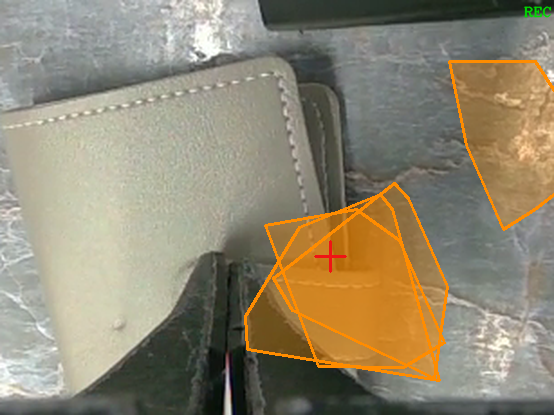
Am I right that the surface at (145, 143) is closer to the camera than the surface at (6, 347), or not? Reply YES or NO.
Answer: YES
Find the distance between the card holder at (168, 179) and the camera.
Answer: 6.3 in
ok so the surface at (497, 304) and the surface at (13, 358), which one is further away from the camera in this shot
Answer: the surface at (13, 358)
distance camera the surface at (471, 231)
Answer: 6.2 in
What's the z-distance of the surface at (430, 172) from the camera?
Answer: 6.1 in
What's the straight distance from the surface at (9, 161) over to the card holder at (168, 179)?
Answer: 1.9 in
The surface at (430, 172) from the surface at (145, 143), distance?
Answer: 2.5 in
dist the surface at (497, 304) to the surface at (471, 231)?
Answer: 0.7 in
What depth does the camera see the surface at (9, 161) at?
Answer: 7.0 in
